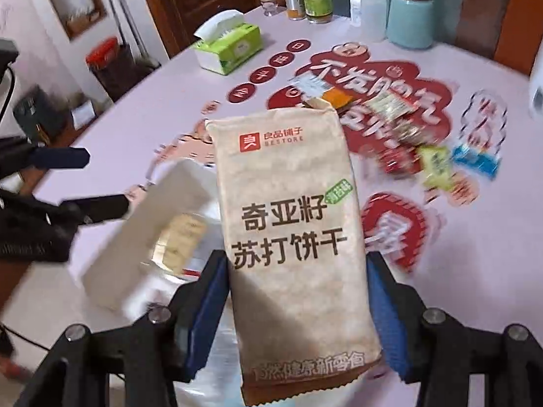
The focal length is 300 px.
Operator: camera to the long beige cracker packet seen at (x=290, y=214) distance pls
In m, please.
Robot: 0.13 meters
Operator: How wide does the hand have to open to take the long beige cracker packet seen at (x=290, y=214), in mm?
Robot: 58 millimeters
